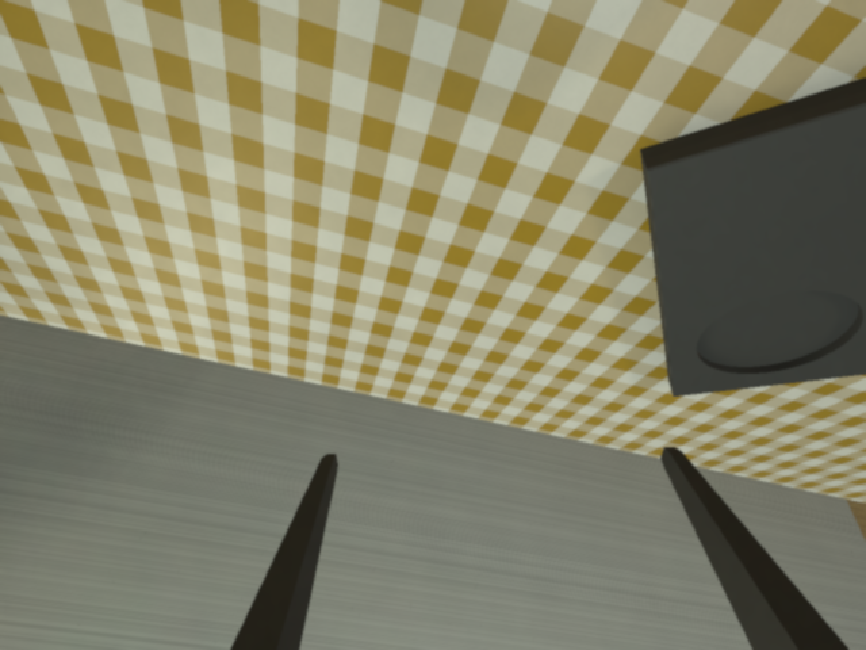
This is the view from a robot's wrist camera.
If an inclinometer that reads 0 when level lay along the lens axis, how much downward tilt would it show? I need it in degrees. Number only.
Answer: 38
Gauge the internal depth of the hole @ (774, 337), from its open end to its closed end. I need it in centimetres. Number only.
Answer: 0.3
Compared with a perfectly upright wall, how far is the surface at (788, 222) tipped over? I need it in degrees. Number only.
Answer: 90
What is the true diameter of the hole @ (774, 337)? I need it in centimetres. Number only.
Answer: 5.1
